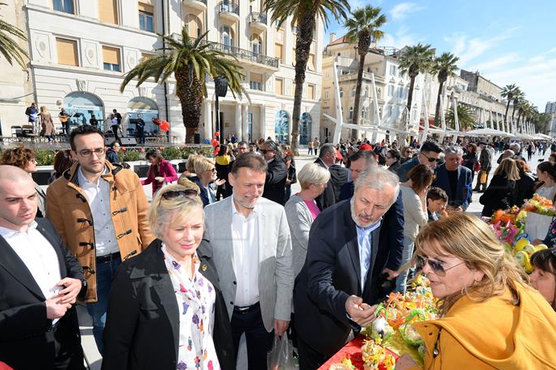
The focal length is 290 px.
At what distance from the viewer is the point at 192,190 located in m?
2.01

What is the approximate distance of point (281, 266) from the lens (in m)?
2.60

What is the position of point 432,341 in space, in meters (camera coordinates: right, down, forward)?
(0.66, 0.67, 1.25)

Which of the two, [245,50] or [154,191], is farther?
[245,50]

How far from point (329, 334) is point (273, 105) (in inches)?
1215

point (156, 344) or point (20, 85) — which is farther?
point (20, 85)

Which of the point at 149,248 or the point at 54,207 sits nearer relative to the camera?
the point at 149,248

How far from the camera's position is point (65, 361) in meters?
2.20

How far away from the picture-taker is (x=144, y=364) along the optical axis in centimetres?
175

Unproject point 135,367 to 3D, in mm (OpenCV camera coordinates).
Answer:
(-869, 1108, 1778)

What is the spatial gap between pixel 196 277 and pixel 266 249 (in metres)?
0.69

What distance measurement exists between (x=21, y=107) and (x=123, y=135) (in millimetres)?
6125

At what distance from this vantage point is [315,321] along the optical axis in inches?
90.4

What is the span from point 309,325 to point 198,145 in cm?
1768

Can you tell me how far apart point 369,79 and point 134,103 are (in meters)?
32.7

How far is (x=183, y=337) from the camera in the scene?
1.86m

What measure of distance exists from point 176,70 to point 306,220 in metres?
16.8

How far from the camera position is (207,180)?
16.6 feet

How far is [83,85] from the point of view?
20.5m

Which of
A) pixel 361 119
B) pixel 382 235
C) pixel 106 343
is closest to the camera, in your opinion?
pixel 106 343

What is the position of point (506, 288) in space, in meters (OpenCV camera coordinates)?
(0.99, 0.45, 1.26)

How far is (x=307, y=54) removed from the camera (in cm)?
1961

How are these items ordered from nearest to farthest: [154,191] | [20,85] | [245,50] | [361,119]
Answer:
[154,191]
[20,85]
[245,50]
[361,119]
